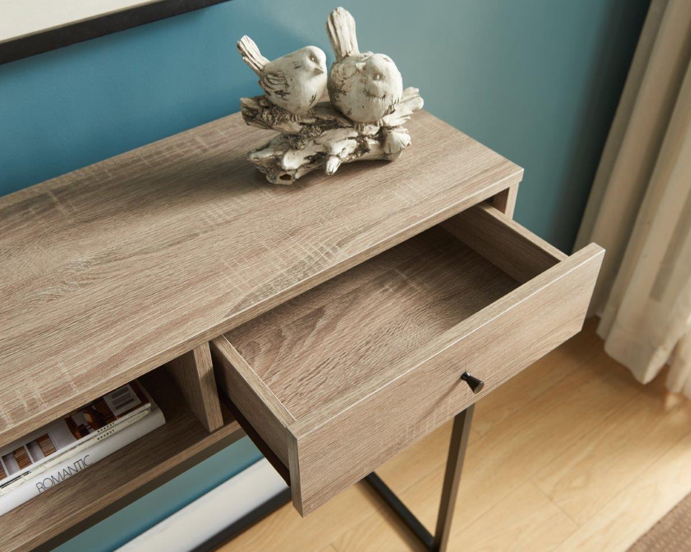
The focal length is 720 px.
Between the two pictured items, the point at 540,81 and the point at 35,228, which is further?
the point at 540,81

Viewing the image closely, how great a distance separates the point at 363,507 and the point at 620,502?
21.7 inches

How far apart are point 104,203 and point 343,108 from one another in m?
0.31

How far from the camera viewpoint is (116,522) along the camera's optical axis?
137 cm

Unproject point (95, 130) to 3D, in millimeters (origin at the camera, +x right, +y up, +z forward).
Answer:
(-328, 191, 950)

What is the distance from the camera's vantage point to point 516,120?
1462 millimetres

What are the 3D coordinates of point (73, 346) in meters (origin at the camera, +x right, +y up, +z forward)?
(-0.27, -0.07, 0.71)

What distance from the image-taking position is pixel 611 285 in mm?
1886

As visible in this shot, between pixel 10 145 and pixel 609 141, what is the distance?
1.24 meters

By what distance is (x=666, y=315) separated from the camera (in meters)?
1.66

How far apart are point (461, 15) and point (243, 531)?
43.9 inches

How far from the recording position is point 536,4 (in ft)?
4.25

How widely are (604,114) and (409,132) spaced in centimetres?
79

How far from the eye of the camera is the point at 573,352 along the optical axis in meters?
1.88

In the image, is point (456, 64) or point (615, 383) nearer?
point (456, 64)

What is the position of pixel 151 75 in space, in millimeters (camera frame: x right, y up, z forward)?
(-256, 264, 955)

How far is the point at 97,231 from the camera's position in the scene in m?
0.85

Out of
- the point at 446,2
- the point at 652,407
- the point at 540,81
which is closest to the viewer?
the point at 446,2

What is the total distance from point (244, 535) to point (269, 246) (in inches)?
36.7

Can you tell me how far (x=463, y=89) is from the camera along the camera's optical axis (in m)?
1.32

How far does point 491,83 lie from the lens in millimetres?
1355

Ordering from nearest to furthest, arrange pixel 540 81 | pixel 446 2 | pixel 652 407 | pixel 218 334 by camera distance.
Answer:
pixel 218 334 → pixel 446 2 → pixel 540 81 → pixel 652 407
